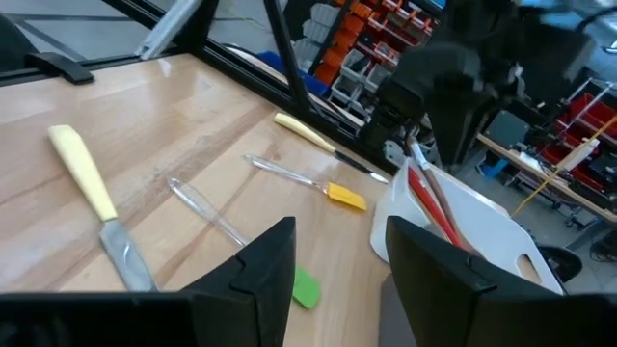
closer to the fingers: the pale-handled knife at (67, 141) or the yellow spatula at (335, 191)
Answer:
The pale-handled knife is closer.
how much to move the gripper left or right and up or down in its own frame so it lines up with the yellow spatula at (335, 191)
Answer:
The in-plane displacement from the gripper axis to the yellow spatula at (335, 191) amounts to 2.2 cm right and 10.9 cm down.
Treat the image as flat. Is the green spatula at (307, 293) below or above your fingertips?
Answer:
In the image, the green spatula at (307, 293) is below the fingertips.
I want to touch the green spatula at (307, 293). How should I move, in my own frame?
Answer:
1.3 cm left, 13.4 cm down and 12.0 cm forward, gripper frame.
